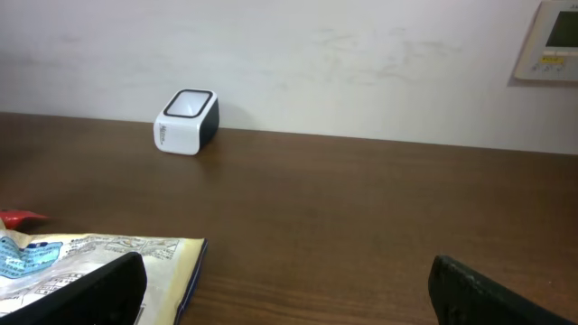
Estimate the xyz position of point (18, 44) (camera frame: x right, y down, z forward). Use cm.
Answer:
(-57.7, -25.2, 62.7)

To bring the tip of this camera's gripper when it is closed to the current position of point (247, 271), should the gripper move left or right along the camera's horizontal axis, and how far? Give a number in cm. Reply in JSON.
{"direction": "left", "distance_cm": 4.0}

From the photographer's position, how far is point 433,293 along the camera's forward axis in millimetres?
92

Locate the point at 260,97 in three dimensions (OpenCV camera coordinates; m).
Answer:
(-0.054, -0.134, 0.611)

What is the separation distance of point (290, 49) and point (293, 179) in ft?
0.846

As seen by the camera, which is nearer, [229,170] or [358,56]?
[229,170]

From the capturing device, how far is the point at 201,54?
1.920ft

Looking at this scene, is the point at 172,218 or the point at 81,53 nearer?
the point at 172,218

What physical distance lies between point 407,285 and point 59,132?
70.9 cm

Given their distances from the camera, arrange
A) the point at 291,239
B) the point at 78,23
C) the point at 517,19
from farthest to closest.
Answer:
1. the point at 78,23
2. the point at 517,19
3. the point at 291,239

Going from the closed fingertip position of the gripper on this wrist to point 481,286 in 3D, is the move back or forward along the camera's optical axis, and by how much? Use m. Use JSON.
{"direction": "back", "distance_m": 0.024}

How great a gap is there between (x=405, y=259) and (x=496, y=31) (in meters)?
0.442

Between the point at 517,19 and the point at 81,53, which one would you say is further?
the point at 81,53

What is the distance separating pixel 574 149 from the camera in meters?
0.577

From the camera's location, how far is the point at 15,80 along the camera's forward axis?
66.9 cm

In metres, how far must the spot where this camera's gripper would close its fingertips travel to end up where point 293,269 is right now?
0.230

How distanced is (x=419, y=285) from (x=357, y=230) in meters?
0.094

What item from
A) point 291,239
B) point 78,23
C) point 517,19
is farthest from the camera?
point 78,23

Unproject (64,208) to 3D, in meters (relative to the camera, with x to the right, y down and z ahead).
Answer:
(-0.299, 0.064, 0.392)

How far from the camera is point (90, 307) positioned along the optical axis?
69 millimetres

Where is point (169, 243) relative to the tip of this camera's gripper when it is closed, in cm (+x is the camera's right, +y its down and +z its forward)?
(-11.5, 4.6, 19.3)

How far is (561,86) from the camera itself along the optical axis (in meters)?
0.527

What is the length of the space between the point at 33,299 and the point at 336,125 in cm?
52.8

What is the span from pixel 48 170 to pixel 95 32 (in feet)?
0.986

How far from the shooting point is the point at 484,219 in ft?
1.291

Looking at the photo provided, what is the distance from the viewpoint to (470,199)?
433mm

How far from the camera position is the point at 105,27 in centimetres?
58.5
